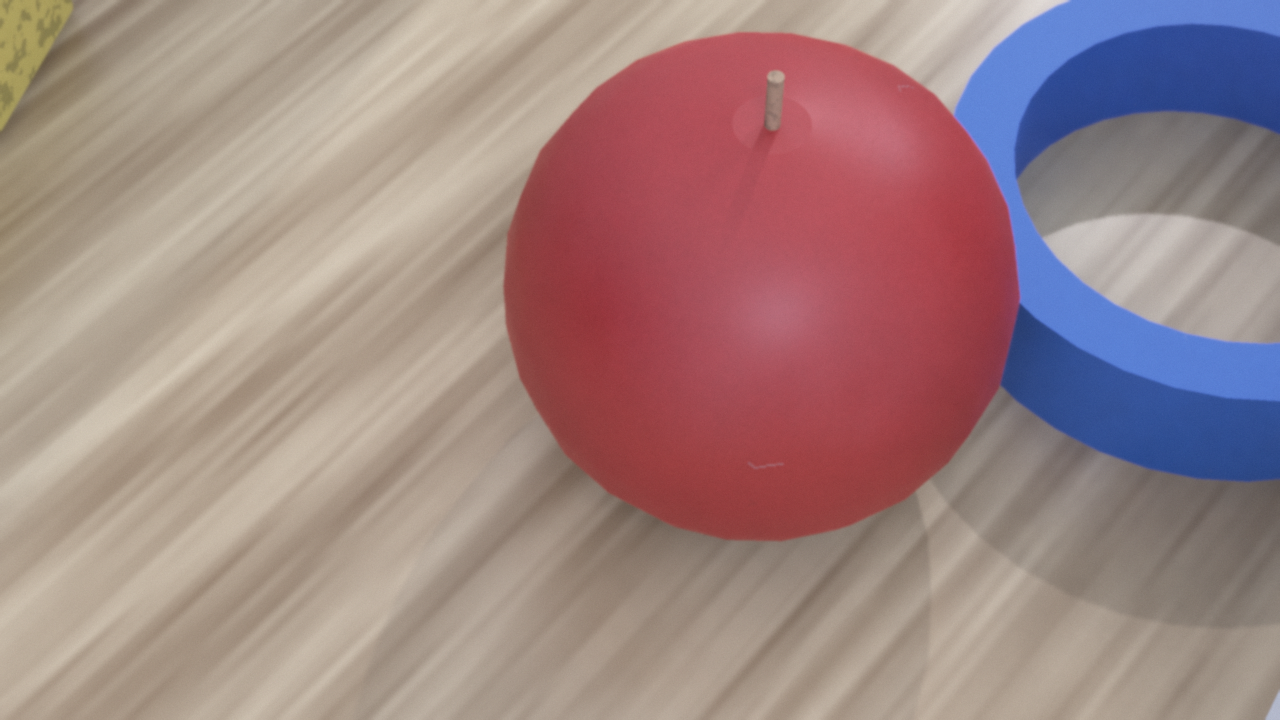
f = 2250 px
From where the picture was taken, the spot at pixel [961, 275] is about 338 mm away.
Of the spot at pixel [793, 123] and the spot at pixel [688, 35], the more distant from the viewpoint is the spot at pixel [688, 35].
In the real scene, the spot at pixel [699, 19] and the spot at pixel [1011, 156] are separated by 84 mm, point to point.
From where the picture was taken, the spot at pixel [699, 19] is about 459 mm away.
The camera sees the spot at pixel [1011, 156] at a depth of 405 mm.
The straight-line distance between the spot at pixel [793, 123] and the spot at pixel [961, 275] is 34 mm.
